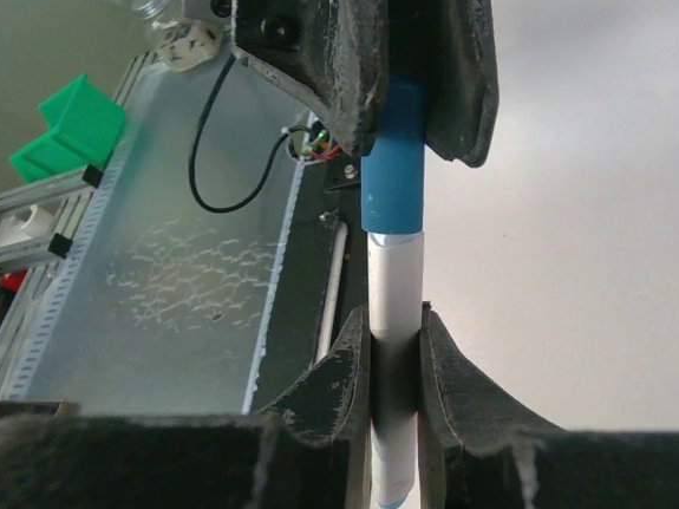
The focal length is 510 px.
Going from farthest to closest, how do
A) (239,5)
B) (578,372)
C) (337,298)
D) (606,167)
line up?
(337,298) > (606,167) > (578,372) > (239,5)

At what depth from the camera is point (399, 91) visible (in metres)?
0.095

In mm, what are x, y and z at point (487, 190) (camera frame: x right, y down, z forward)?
(132, -57, 442)

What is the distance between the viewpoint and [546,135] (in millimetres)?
439

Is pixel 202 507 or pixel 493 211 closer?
pixel 202 507

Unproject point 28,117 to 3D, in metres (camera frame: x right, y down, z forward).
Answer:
(-1.084, -0.482, 1.939)

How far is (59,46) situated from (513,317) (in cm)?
201.4

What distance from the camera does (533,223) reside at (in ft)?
1.316

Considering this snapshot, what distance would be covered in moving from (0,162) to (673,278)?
7.251ft

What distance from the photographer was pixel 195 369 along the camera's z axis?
1.675ft

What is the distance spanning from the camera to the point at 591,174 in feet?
1.300

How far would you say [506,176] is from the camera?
43.9cm

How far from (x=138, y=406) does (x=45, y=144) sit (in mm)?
471

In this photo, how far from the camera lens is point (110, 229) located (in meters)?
0.727

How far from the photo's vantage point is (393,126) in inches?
3.84

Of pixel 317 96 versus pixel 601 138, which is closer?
pixel 317 96

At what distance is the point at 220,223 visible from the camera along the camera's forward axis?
607 mm

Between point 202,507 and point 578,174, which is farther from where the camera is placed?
point 578,174

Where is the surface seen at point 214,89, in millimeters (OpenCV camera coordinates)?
(-179, -240, 772)

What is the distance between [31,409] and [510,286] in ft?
1.740

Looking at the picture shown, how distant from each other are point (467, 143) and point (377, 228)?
1.21 inches

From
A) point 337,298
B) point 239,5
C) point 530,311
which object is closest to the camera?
point 239,5

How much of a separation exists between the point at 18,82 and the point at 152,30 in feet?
4.457
